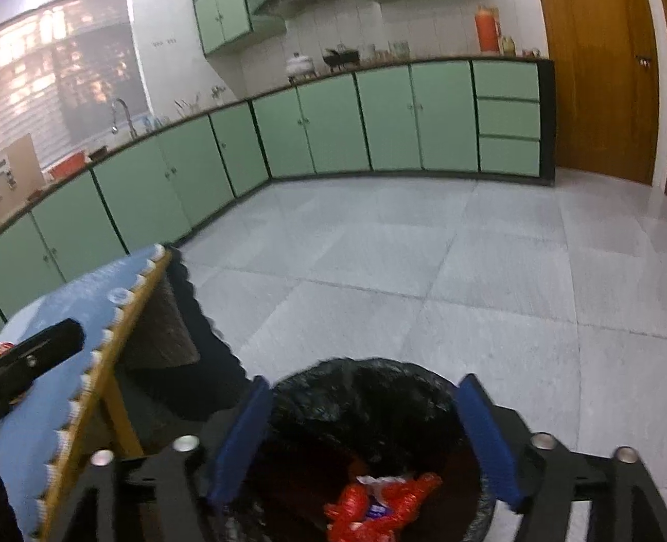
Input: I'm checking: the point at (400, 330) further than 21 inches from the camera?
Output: yep
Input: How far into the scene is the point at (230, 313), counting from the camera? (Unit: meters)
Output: 1.17 meters
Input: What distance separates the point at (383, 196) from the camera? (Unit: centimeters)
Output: 182 centimeters
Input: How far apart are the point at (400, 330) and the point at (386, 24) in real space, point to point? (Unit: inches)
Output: 91 inches
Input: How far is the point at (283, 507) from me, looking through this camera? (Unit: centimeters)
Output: 36 centimeters
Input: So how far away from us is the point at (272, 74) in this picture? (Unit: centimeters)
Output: 258 centimeters
